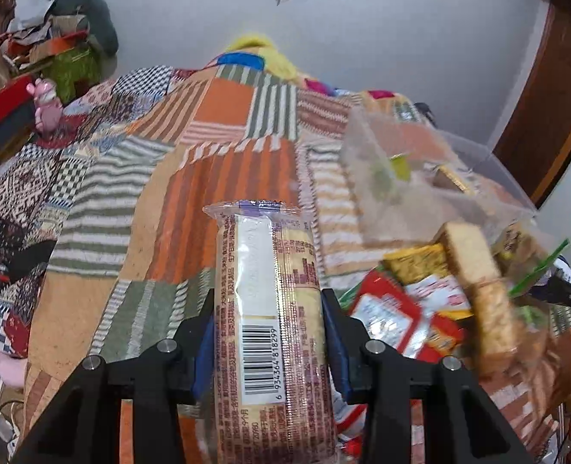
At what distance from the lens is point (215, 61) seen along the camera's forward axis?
659 millimetres

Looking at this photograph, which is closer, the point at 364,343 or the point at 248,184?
the point at 364,343

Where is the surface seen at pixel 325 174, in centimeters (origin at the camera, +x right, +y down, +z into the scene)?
(5.1, -7.3, 32.9)

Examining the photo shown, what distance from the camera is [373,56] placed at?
1325 mm

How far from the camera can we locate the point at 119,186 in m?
0.301

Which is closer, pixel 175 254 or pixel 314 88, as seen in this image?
pixel 175 254

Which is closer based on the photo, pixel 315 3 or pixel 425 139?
pixel 425 139

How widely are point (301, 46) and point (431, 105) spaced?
104.3cm

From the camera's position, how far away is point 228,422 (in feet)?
0.235

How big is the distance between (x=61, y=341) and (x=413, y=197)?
0.354 m

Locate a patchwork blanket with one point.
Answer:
(195, 166)

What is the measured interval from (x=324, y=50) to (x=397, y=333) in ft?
5.354

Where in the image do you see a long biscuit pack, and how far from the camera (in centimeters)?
(273, 338), 8.8 centimeters

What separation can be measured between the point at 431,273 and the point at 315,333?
162mm

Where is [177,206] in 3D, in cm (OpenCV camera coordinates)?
(-12.9, -3.0, 29.7)

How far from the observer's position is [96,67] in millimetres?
1058

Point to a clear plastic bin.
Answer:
[401,175]

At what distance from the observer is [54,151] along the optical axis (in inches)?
18.08

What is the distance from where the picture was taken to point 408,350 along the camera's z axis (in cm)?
15.0

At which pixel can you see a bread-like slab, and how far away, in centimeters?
(479, 291), 18.2 centimeters

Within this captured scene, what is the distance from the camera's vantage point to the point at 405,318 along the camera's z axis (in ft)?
0.536
